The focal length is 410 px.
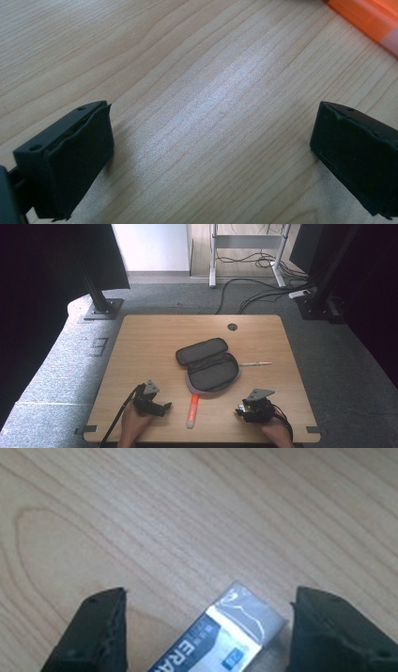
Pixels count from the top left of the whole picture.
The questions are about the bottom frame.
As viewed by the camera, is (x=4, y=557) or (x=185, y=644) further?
(x=4, y=557)

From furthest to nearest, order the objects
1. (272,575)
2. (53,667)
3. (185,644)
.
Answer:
(272,575)
(185,644)
(53,667)

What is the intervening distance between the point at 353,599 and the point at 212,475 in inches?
2.33

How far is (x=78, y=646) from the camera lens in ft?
0.224

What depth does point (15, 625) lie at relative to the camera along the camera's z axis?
0.367 ft

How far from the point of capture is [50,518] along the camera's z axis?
130 mm

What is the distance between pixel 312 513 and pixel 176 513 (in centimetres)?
4.2

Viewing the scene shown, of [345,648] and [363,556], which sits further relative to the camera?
[363,556]

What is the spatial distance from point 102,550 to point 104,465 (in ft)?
0.109

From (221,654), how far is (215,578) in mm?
28

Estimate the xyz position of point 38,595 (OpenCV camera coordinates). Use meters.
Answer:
(-0.047, 0.010, 0.117)

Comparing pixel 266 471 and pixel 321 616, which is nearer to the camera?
pixel 321 616

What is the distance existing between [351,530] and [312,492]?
0.018 metres

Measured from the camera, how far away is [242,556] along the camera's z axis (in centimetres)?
12.4

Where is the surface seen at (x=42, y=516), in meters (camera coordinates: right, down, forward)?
(-0.050, -0.014, 0.130)

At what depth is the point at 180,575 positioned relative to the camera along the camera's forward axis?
120mm

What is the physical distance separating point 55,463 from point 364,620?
11.0 centimetres

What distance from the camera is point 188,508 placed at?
0.132 m

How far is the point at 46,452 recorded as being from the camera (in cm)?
14.3

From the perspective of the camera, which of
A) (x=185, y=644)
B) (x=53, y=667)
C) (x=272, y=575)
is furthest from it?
(x=272, y=575)

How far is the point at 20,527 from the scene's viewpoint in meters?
0.128

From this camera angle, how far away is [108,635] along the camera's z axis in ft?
0.244

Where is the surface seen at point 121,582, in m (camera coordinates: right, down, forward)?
(-0.023, 0.007, 0.119)
